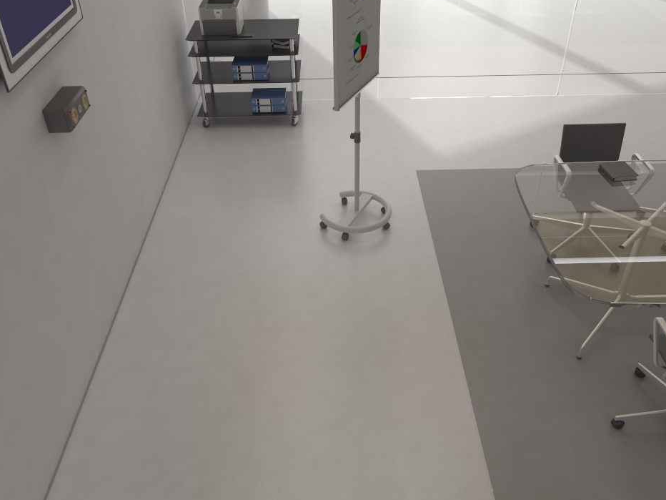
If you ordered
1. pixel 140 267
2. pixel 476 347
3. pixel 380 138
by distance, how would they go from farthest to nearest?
pixel 380 138 > pixel 140 267 > pixel 476 347

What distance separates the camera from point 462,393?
135 inches

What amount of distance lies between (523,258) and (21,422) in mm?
3196

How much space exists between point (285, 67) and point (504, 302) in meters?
3.34

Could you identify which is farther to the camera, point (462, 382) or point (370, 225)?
point (370, 225)

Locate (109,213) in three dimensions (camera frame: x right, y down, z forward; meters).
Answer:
(-1.38, -0.23, 3.94)

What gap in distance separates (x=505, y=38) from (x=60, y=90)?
4495mm

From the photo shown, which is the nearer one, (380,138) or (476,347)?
(476,347)

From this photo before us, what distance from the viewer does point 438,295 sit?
4093mm

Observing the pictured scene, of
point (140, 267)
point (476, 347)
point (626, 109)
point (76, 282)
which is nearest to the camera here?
point (76, 282)

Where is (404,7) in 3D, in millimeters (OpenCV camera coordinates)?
(680, -2315, 6057)

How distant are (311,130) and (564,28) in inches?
106

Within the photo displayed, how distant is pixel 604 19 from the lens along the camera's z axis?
6148 millimetres

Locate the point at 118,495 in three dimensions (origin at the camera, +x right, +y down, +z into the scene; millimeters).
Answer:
(-1005, 1151, 2984)

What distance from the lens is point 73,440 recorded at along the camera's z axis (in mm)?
3238

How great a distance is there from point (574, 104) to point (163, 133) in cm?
407

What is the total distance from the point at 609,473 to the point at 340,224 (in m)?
2.37

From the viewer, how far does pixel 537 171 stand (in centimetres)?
391

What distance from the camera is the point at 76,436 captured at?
3256 mm

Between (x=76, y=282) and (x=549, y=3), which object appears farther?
(x=549, y=3)

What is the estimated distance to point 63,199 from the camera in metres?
3.27

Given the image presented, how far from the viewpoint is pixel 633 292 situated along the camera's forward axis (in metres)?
2.98

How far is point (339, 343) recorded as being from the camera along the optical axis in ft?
12.3
